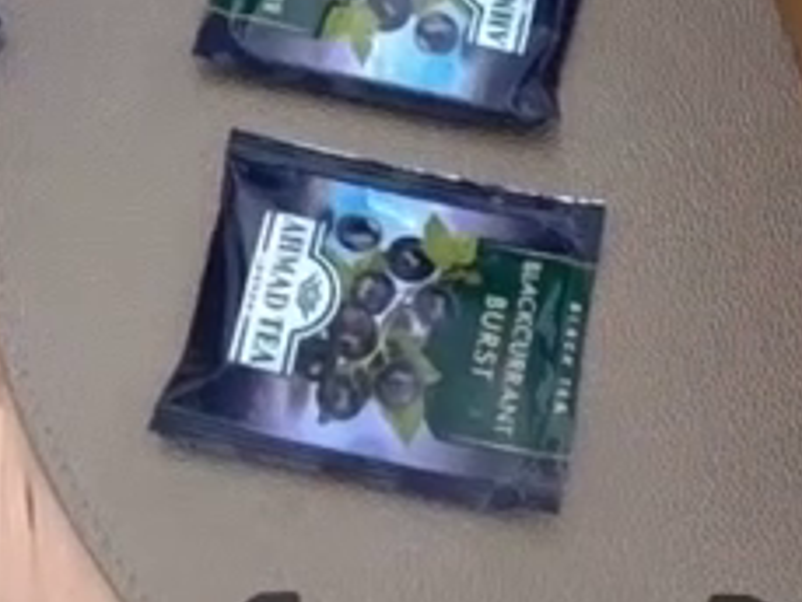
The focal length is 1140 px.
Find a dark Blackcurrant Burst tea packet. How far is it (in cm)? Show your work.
Pixel: (386, 341)
Edge pixels: (204, 288), (582, 365)
Span in pixels = sqrt((582 - 204)^2 + (365 - 288)^2) = 386 px
Real span ≈ 7.3 cm
Distance from the camera = focal length * real span / span in pixels = 1140 * 7.3 / 386 = 21.6 cm
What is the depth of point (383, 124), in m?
0.233
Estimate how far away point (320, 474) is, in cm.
21.2
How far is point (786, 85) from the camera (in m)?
0.242
